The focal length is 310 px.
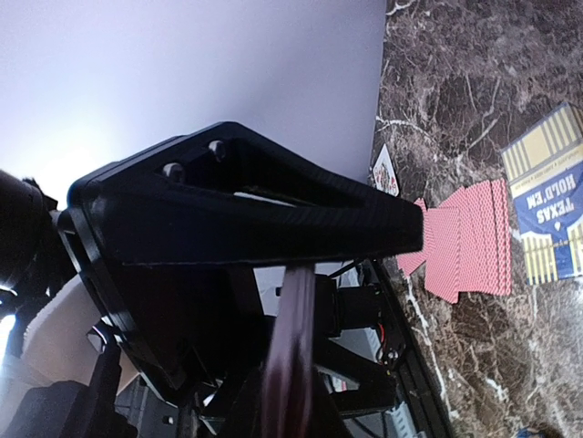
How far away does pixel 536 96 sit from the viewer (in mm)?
149

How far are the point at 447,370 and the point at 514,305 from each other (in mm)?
117

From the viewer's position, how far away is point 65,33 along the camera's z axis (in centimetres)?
36.5

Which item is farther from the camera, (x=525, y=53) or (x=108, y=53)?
(x=108, y=53)

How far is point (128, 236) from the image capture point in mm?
66

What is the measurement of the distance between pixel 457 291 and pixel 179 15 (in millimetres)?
507

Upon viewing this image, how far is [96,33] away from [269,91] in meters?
0.31

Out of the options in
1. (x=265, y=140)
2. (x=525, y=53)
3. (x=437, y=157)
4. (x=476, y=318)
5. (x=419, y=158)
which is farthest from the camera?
(x=419, y=158)

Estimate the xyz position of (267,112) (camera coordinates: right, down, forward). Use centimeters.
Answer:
(-2.6, -17.1, 48.3)

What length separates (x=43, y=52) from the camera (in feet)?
1.22

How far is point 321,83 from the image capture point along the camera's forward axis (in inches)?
18.11

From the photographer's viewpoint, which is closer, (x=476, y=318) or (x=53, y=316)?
(x=53, y=316)

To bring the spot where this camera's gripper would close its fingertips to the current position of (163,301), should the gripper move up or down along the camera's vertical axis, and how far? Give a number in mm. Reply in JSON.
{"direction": "up", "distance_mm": 25}

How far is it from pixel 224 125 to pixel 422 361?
334 millimetres

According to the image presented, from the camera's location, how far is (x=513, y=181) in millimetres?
162

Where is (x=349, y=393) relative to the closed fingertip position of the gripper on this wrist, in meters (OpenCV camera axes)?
(0.026, 0.017, 0.016)

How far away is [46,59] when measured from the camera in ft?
1.25

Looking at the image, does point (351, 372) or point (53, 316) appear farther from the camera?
point (351, 372)

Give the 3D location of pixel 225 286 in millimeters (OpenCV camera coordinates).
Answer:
(-24, 28, 129)

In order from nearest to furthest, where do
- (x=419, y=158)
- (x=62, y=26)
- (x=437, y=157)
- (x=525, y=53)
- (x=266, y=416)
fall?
(x=266, y=416) < (x=525, y=53) < (x=437, y=157) < (x=419, y=158) < (x=62, y=26)

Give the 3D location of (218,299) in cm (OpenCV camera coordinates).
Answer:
(-2.7, 3.3, 12.4)

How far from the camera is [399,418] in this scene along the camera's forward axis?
1.105 feet

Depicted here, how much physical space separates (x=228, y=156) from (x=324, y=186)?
0.112ft

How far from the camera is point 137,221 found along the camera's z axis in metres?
0.06

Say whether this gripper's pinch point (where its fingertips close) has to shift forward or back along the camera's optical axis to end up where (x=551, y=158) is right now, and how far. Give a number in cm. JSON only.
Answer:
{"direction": "forward", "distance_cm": 3.4}

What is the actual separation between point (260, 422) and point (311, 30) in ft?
1.58

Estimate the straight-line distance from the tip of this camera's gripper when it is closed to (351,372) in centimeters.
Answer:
3.9
